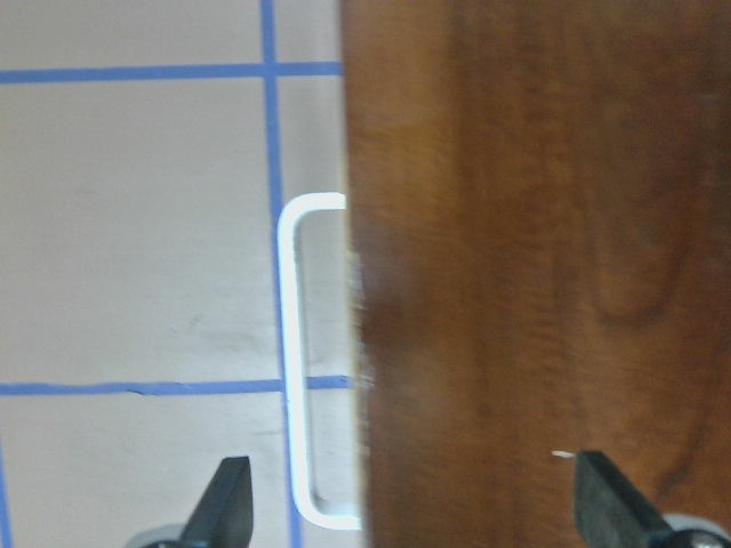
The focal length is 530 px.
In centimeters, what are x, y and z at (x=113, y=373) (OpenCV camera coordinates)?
(-20.3, 7.8, 42.2)

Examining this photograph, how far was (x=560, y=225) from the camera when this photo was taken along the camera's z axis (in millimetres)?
198

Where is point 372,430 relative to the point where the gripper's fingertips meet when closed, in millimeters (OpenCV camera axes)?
(-11, 3, 46)

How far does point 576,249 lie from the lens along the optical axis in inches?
7.83

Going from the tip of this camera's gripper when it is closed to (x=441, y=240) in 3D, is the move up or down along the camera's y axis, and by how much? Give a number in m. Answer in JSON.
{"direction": "up", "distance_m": 0.071}

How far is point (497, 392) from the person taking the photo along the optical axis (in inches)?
8.06

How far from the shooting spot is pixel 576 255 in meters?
0.20

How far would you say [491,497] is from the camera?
209mm

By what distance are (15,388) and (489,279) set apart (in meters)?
0.41

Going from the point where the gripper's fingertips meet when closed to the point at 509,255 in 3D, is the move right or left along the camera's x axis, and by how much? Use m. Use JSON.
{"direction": "right", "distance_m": 0.041}

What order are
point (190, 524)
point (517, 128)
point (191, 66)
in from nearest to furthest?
point (190, 524) → point (517, 128) → point (191, 66)

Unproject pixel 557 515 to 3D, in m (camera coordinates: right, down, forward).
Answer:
(0.075, 0.095, 0.210)

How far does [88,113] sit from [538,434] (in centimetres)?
38.5

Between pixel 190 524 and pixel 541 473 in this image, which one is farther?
pixel 541 473

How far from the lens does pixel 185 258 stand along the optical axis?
41.2 centimetres

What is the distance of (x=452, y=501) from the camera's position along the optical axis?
20.9 cm

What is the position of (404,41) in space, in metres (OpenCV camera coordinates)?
(0.013, -0.084, 0.191)

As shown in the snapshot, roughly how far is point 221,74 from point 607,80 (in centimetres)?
29.4

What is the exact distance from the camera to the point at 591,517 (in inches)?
5.30

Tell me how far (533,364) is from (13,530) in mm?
465

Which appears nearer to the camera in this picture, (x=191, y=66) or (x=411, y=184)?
(x=411, y=184)

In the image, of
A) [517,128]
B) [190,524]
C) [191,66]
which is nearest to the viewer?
[190,524]

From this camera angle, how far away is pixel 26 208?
1.336ft

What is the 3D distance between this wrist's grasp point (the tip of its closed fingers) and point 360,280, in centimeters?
7.0

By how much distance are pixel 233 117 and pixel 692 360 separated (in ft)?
1.10

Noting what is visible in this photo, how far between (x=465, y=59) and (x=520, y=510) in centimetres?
17.4
